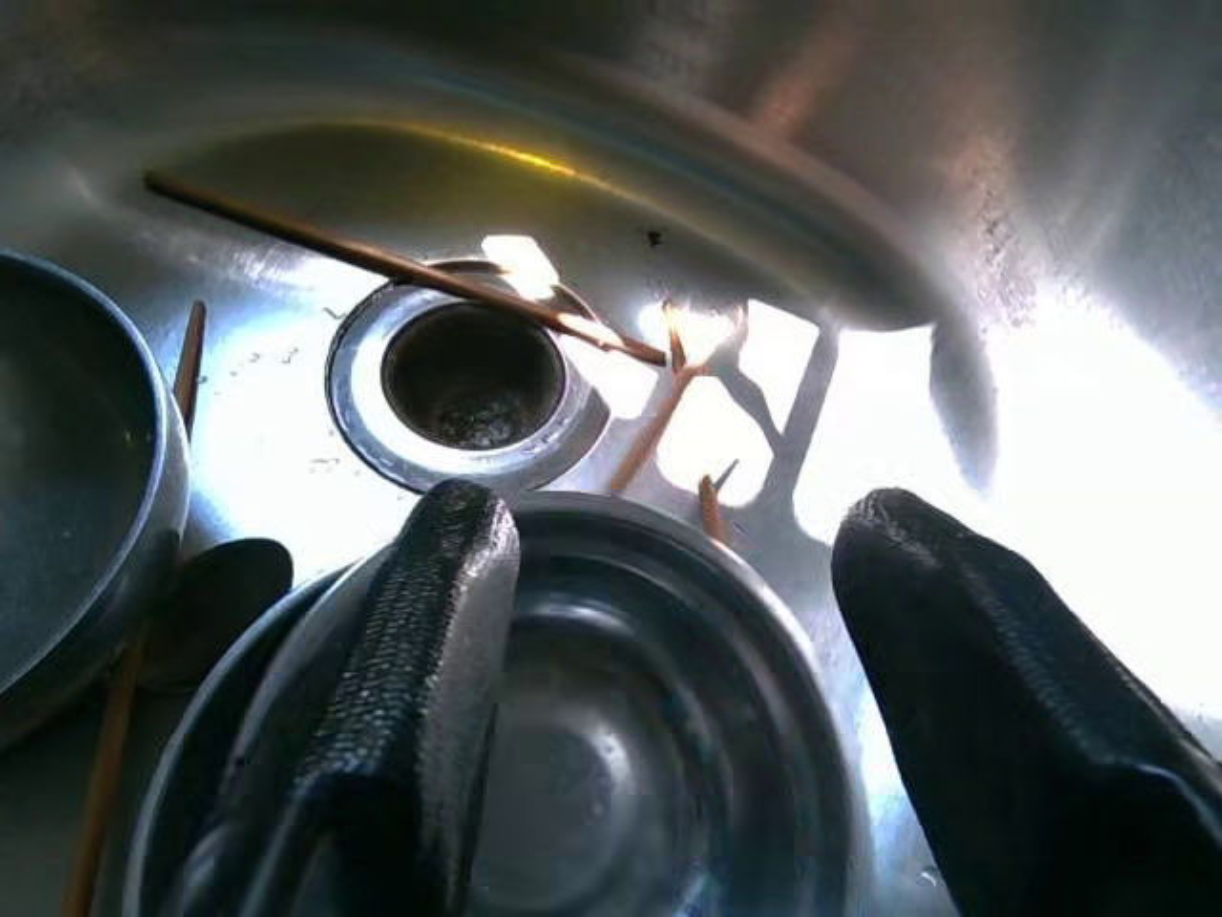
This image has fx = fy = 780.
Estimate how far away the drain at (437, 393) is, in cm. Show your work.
True size ≈ 10.9 cm
Edge pixels: (329, 361), (594, 441)
Apparent size = sqrt((594 - 329)^2 + (441 - 361)^2) = 277 px
Distance from the camera = focal length * true size / apparent size = 780 * 10.9 / 277 = 30.7 cm
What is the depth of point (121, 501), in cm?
21.2
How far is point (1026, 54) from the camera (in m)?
0.25
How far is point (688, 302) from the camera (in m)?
0.34
